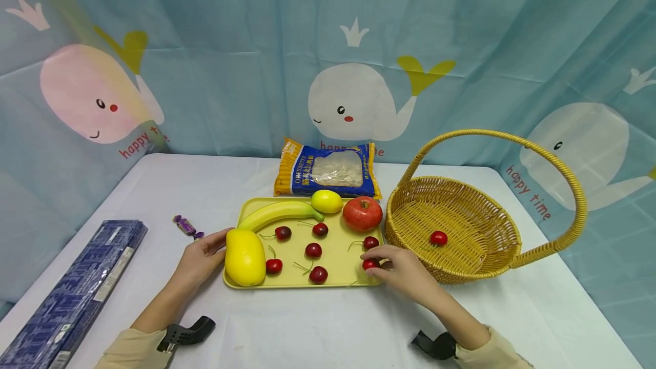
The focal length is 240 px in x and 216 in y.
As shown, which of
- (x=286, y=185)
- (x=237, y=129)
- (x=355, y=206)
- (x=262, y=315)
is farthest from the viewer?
(x=237, y=129)

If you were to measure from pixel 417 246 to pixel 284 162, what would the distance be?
0.370 metres

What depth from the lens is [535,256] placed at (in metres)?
0.364

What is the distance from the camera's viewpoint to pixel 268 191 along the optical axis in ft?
1.897

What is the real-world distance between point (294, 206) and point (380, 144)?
12.37 inches

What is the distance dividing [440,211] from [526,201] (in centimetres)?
25.4

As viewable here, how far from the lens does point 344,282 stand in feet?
1.438

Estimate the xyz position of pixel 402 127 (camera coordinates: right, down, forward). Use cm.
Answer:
(17.2, -16.2, 60.8)

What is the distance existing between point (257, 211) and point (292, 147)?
0.213 metres

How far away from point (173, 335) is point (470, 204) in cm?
61.9

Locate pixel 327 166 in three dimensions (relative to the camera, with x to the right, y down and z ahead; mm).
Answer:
(-18, -49, 583)

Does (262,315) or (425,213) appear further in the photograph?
(425,213)

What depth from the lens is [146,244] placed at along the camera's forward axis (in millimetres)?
468

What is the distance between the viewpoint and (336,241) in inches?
19.63

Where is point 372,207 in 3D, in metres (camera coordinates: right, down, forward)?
(0.077, 0.052, 0.488)

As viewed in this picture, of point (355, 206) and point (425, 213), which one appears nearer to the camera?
point (355, 206)

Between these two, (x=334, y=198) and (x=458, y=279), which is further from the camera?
(x=334, y=198)

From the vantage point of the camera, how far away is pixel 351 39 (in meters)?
0.460

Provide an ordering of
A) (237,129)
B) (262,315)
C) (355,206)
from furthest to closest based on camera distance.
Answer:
(237,129) > (355,206) > (262,315)

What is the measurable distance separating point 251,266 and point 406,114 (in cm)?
49.5

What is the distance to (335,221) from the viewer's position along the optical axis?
1.753 feet

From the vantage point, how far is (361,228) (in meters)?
0.491

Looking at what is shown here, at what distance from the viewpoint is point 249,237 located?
0.438 meters
